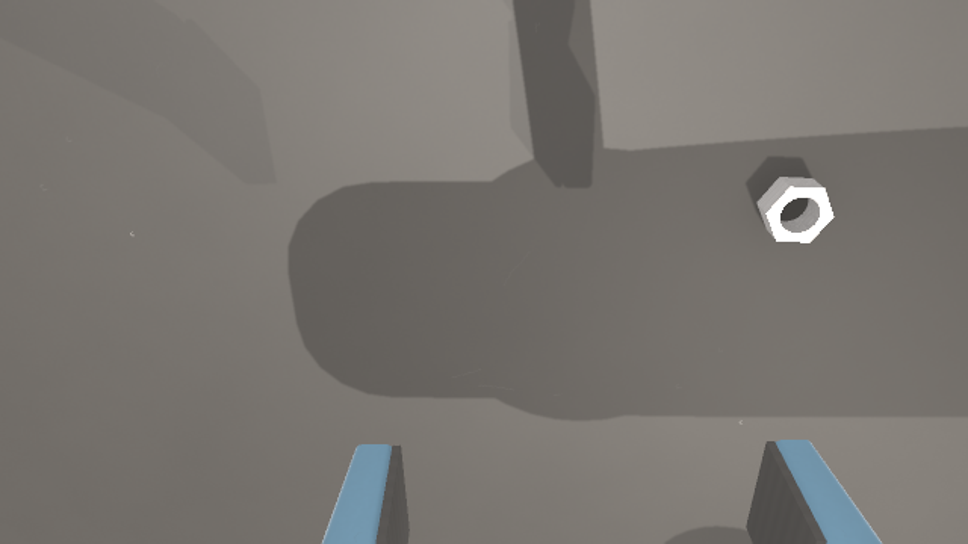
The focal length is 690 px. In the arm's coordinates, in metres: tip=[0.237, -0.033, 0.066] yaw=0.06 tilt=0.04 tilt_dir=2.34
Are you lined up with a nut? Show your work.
Nut: pixel (803, 221)
Where the gripper would land: (557, 305)
Gap right in the picture ≈ 0.055 m
Gap up in the picture ≈ 0.024 m
Picture right, in the arm's axes = (cos(yaw), sin(yaw)) = (cos(0.06), sin(0.06)) = (0.998, 0.060)
Picture up, in the arm's axes = (-sin(yaw), cos(yaw)) = (-0.060, 0.998)
Move = gap right * picture right + gap up * picture up = 0.055 * (0.998, 0.060) + 0.024 * (-0.060, 0.998) = (0.053, 0.027) m
Target = tip + move = (0.237, -0.033) + (0.053, 0.027) = (0.290, -0.006) m
Distance to move = sqrt(0.053^2 + 0.027^2) = 0.059 m
Lined up (within 0.02 m)? 0.059 >= 0.02, so no
